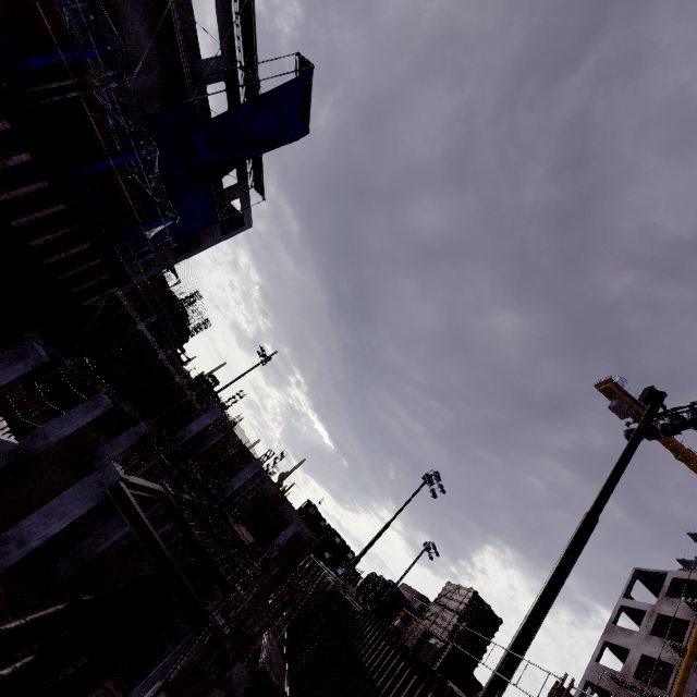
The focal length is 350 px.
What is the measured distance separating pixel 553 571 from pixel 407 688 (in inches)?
182

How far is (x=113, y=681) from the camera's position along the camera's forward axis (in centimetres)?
1254

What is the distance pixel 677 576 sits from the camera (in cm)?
3319

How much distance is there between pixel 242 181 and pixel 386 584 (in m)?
27.1

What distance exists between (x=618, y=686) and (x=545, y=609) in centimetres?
3528

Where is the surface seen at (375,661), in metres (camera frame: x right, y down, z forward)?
(0.83, 9.74, 10.84)

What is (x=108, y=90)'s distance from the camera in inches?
646

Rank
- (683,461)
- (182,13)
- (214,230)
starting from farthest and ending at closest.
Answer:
(683,461) > (214,230) > (182,13)

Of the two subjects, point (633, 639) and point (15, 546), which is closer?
point (15, 546)

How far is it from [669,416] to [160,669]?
16.9 m

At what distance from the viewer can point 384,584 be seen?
17156 millimetres

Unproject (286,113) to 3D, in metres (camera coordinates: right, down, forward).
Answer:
(-3.83, -14.62, 21.70)

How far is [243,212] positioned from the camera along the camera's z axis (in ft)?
92.4

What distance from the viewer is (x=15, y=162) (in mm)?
5547

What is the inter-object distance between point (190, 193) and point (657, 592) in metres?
57.3

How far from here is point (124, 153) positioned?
23.9 ft

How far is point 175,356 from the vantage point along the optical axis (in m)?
31.2

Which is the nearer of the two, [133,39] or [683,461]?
[133,39]

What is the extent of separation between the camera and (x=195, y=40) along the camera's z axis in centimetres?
2086

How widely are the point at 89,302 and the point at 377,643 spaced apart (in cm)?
1339

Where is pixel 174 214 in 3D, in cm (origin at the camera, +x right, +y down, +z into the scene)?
(-451, -349, 905)

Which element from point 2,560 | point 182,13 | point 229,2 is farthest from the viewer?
point 182,13

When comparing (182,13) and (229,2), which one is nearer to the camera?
(229,2)
